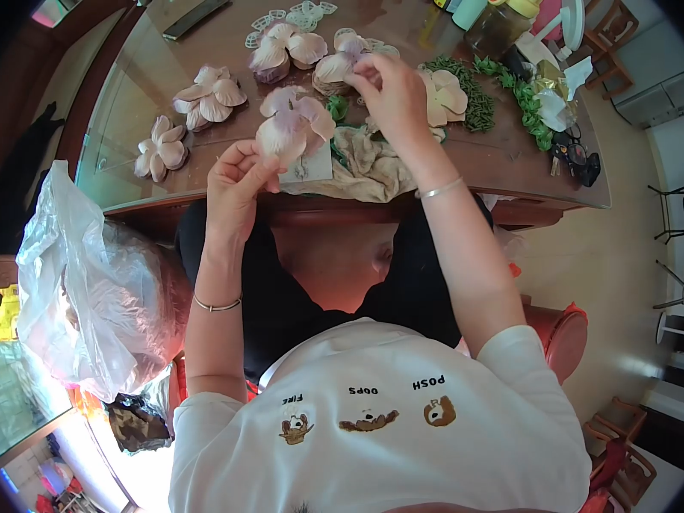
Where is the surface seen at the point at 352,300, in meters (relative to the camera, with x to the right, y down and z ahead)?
(0.036, 0.148, 0.873)

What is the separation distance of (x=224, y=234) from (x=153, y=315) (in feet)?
0.827

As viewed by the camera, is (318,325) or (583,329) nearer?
(318,325)

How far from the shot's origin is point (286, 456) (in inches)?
6.11

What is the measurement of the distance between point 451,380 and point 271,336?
0.332 meters

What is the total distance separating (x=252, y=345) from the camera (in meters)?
0.437

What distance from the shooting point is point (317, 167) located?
1.088 feet

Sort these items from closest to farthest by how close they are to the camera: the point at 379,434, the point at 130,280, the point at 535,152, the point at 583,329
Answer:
1. the point at 379,434
2. the point at 130,280
3. the point at 535,152
4. the point at 583,329

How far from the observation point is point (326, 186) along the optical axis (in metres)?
0.346

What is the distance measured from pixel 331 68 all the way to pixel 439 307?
0.374 metres

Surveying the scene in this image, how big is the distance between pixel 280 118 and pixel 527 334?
331 mm

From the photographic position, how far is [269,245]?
45.8 centimetres

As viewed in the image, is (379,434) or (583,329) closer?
(379,434)

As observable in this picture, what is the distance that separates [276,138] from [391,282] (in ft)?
1.083

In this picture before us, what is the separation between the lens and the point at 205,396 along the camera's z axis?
238 millimetres

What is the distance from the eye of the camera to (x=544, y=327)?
60.0cm

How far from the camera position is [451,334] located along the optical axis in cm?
34.3

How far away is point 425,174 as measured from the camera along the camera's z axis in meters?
0.265

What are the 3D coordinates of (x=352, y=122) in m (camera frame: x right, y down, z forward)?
(0.015, -0.211, 0.374)

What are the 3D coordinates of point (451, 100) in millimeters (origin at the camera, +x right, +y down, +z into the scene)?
(172, -249, 337)

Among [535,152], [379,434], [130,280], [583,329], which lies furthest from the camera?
[583,329]

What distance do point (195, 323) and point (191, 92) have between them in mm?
324

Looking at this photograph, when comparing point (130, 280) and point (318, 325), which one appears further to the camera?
point (318, 325)
